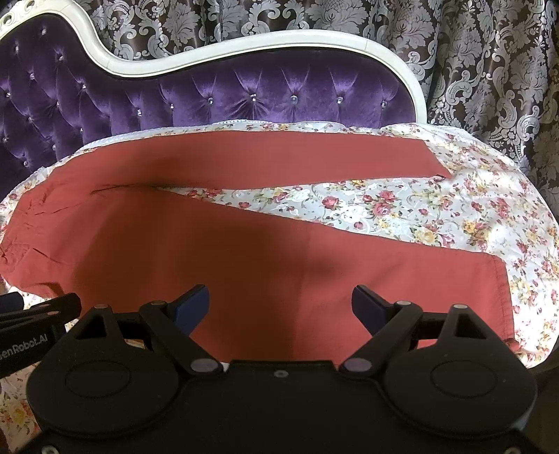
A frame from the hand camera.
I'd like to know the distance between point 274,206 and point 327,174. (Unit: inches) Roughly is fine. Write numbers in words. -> four inches
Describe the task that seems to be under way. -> The robot seems to be making the bed by spreading or folding a reddish cloth on it.
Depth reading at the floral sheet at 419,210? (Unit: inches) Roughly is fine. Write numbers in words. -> thirteen inches
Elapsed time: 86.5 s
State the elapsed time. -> 86.5 s
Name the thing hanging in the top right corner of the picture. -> a patterned curtain
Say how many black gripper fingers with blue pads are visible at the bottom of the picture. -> There are two gripper fingers with blue pads.
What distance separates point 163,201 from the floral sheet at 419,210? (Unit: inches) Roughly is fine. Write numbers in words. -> fifteen inches
